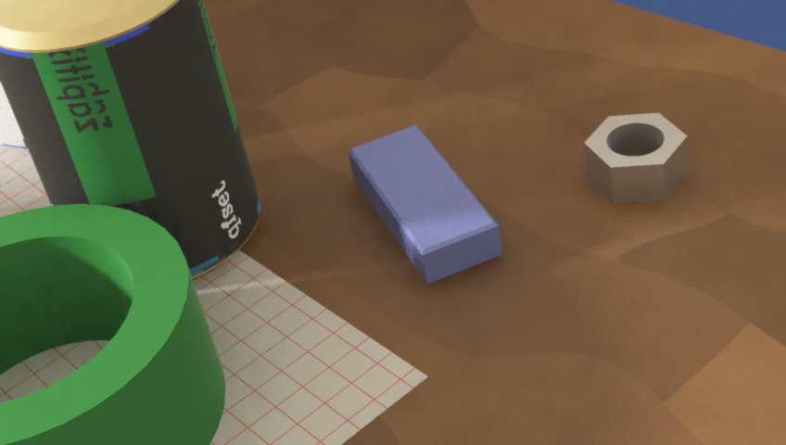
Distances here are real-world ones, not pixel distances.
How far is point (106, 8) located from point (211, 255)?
3.97 inches

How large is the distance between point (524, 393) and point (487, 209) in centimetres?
9.6

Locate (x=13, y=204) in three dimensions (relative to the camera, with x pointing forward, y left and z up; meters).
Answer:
(0.528, 0.157, 0.007)

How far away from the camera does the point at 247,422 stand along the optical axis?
41.0 cm

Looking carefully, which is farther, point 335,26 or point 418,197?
point 335,26

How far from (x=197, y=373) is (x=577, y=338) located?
12.3 centimetres

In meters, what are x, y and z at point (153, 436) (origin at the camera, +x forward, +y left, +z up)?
(0.378, 0.071, -0.063)

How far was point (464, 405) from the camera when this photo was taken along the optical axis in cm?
40.1

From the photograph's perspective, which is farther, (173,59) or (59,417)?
(173,59)

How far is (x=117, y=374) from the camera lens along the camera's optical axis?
1.200 ft

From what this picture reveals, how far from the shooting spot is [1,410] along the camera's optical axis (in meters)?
0.362

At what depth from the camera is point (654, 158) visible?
45.5cm

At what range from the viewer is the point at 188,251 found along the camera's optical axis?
45.7 cm

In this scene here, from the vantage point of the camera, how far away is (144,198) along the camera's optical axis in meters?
0.439

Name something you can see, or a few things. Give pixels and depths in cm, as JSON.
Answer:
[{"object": "block", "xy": [424, 204], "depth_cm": 45.8}]

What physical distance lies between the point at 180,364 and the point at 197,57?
0.359 feet

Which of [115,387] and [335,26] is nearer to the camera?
[115,387]

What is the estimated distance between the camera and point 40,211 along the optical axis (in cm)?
43.5
